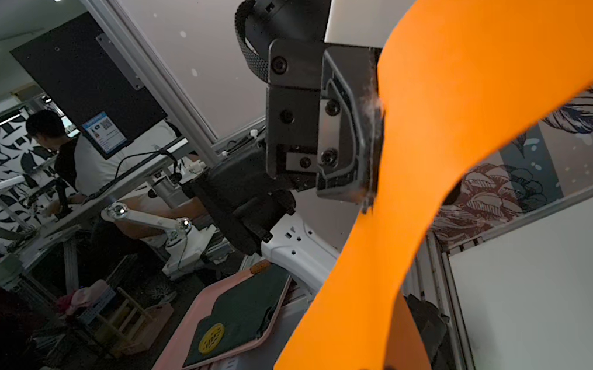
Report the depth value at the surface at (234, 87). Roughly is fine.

0.72 m.

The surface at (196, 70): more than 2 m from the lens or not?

Nope.

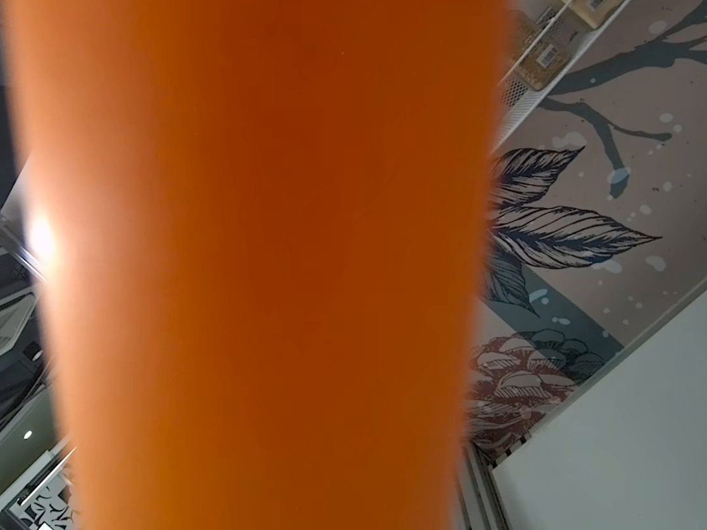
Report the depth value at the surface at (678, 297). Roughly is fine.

0.75 m.

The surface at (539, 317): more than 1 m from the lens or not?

Nope.

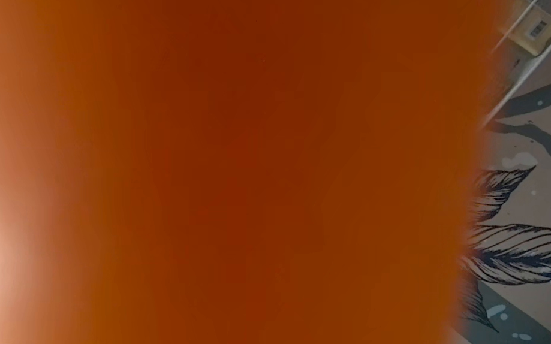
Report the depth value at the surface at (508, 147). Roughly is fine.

0.71 m.

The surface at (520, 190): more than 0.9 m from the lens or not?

Nope.

